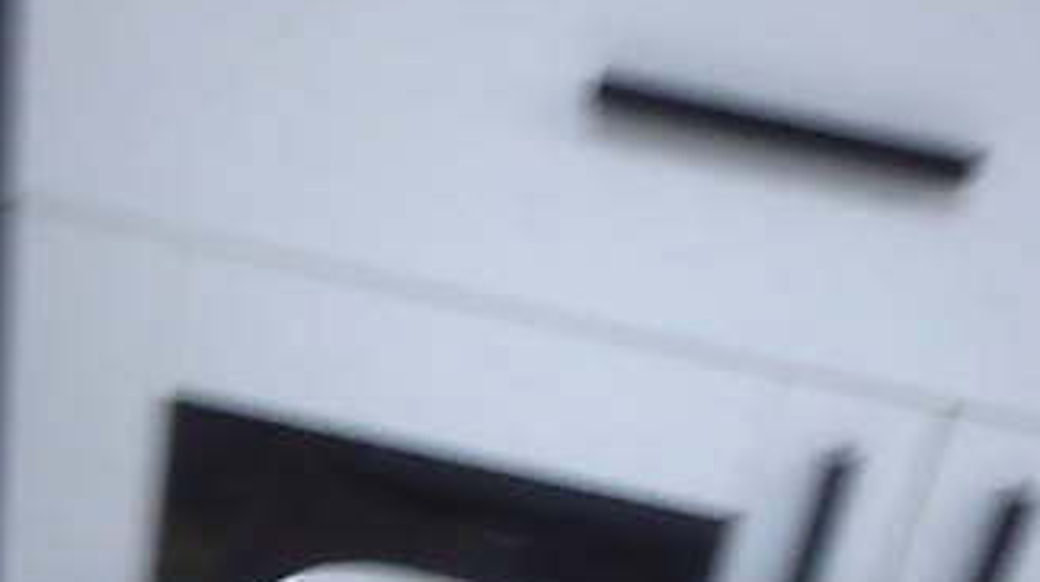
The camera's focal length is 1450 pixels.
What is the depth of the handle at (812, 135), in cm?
54.5
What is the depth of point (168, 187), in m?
0.599
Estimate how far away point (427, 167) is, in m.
0.584
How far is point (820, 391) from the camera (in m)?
0.608
